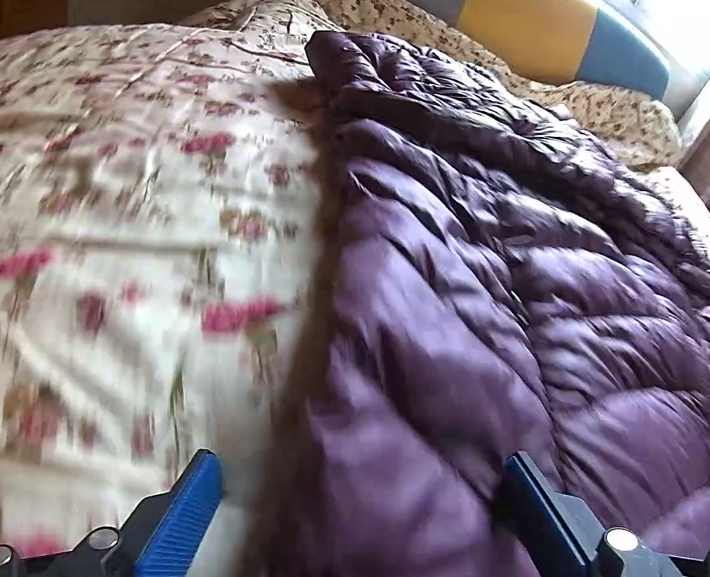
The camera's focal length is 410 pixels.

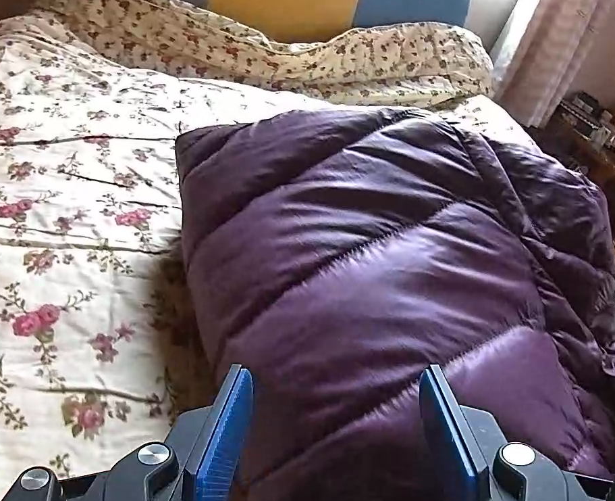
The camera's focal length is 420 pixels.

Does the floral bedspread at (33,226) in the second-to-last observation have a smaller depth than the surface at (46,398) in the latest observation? yes
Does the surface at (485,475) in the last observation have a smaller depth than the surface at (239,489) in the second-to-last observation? yes
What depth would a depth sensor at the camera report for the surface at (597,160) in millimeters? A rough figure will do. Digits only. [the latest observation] 1353
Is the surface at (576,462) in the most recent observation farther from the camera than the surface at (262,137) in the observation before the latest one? no
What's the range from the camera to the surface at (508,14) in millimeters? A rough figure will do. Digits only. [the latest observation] 1269
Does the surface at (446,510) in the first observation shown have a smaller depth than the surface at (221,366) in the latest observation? yes
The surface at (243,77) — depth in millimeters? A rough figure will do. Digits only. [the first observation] 295
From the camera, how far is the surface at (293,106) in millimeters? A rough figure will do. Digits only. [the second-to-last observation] 283
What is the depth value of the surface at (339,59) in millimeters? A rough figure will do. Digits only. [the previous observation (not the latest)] 288
